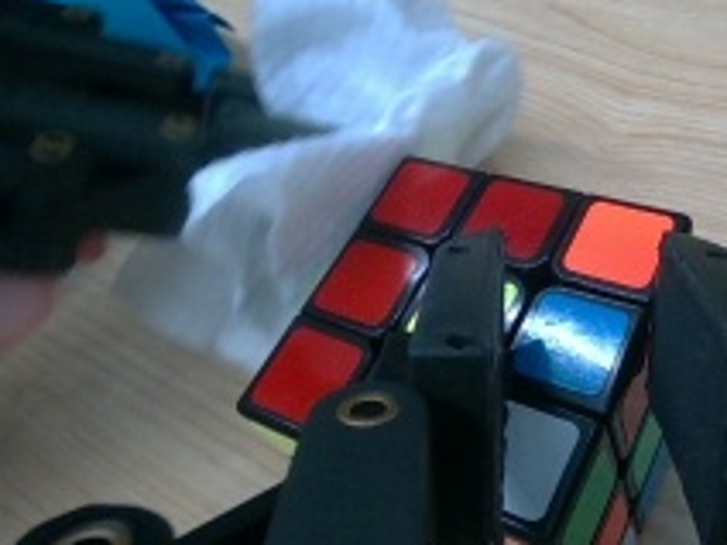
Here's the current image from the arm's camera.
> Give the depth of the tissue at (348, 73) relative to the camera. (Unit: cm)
The camera sees the tissue at (348, 73) at a depth of 14.6 centimetres.
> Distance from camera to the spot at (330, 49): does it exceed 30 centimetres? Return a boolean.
False
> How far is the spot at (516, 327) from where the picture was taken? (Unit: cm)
The estimated depth of the spot at (516, 327) from the camera is 9.5 centimetres.
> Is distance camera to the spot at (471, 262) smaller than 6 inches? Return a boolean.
True
